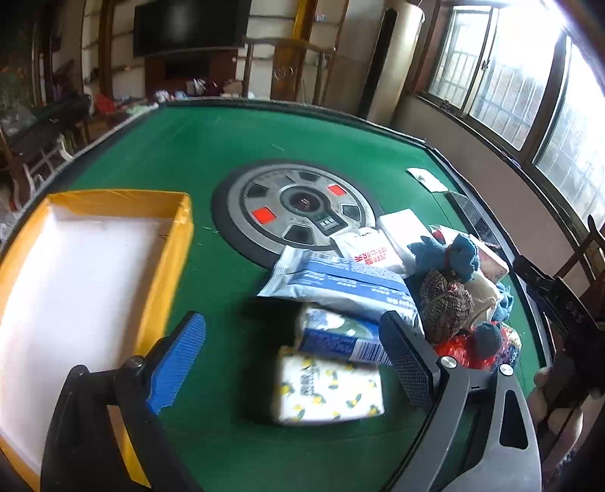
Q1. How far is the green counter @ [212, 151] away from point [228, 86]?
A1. ~2004 mm

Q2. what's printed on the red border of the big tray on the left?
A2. The tray's border is yellow-orange, not red, and no print is visible on it.

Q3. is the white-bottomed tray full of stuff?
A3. no, it's empty

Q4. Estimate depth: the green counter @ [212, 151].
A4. ~334 mm

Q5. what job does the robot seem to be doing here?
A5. It looks like it's picking packs and other small items off the table, probably to sort them into the tray.

